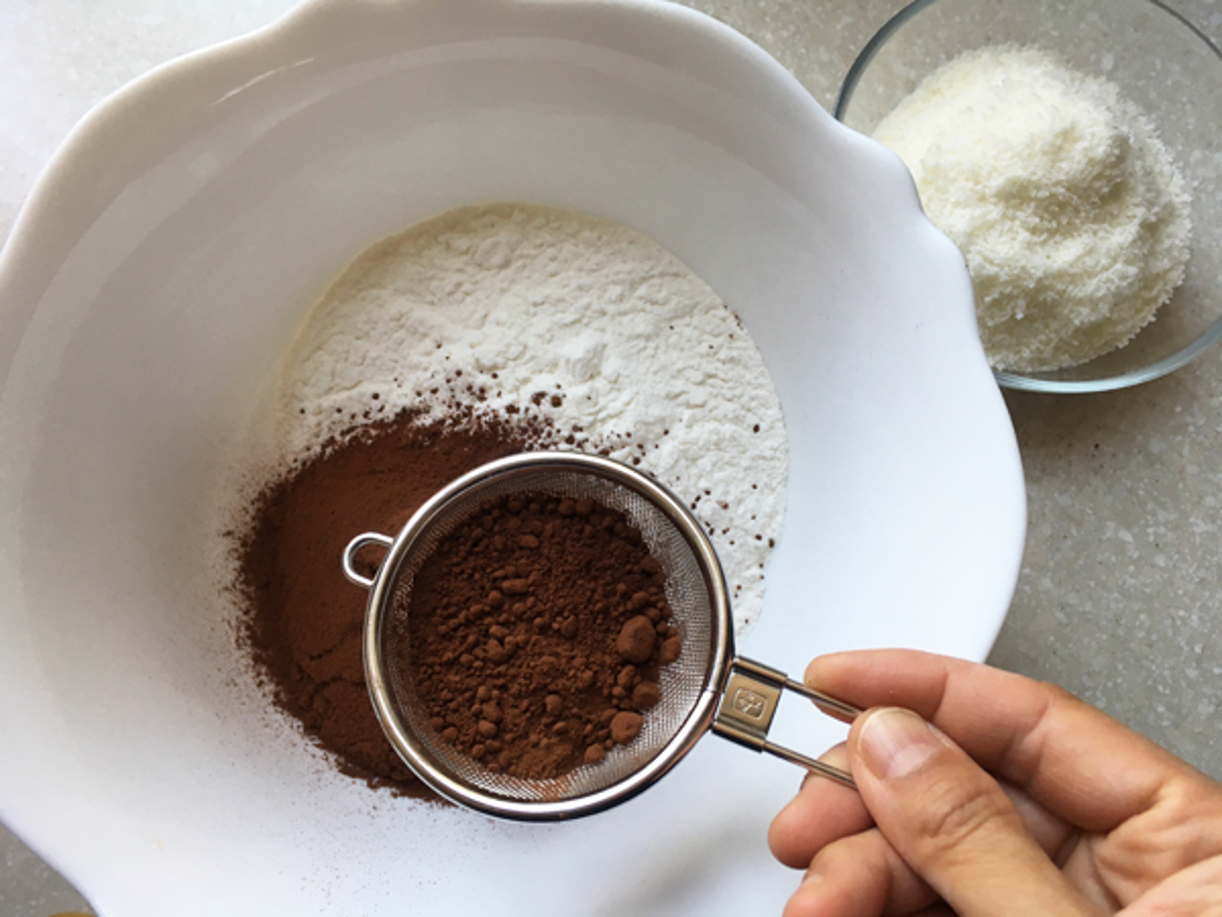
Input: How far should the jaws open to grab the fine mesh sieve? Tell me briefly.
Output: 3.0 in, roughly.
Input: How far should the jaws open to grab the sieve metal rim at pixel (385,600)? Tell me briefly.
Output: 3.0 in, roughly.
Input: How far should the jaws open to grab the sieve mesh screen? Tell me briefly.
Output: 2.7 in, roughly.
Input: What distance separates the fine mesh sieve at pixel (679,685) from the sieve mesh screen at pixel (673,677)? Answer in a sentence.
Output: It's about 0.1 in.
